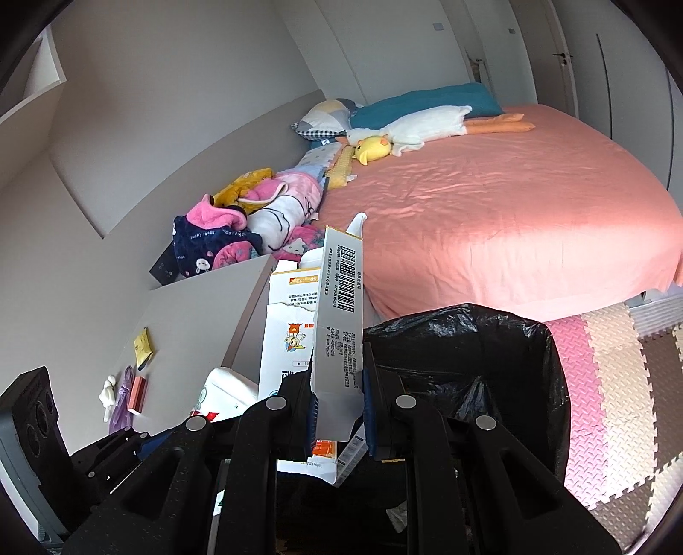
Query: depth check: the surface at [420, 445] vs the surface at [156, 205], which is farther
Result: surface at [156, 205]
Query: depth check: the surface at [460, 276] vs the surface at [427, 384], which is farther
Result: surface at [460, 276]
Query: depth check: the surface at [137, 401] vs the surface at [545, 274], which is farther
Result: surface at [545, 274]
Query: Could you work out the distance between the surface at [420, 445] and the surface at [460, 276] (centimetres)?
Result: 75.6
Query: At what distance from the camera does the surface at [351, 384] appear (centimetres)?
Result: 9.4
